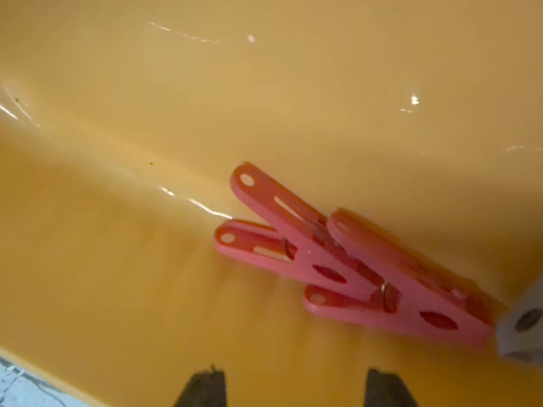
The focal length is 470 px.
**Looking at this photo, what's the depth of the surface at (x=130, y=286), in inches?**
6.2 inches

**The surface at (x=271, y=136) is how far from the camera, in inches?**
5.5 inches

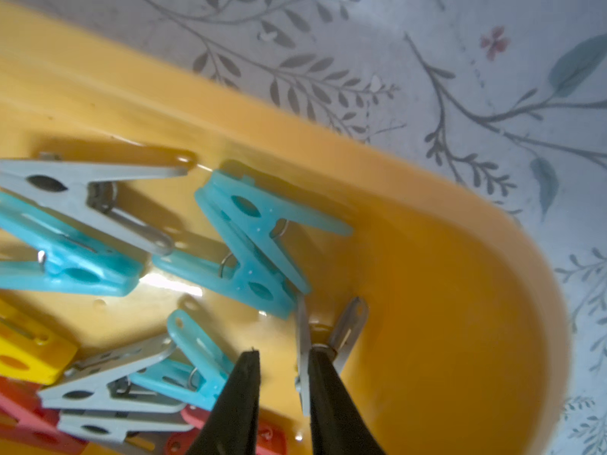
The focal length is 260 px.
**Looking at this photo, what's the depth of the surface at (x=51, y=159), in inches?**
3.0 inches

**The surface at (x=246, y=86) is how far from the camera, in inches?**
3.6 inches

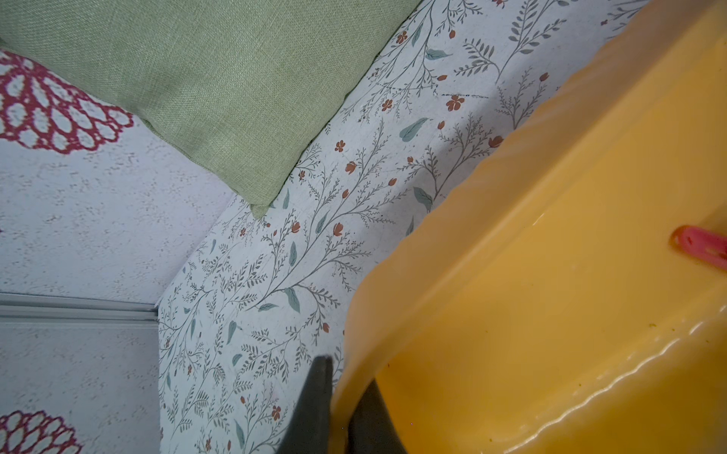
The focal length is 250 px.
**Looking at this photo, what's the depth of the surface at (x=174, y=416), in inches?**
15.9 inches

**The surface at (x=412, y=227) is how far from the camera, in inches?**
9.7 inches

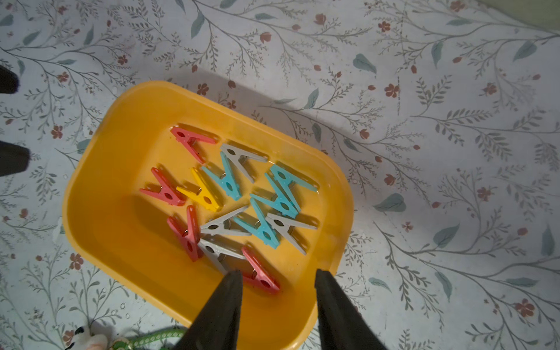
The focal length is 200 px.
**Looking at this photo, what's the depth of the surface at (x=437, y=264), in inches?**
8.0 inches

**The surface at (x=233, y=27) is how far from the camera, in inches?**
10.6 inches

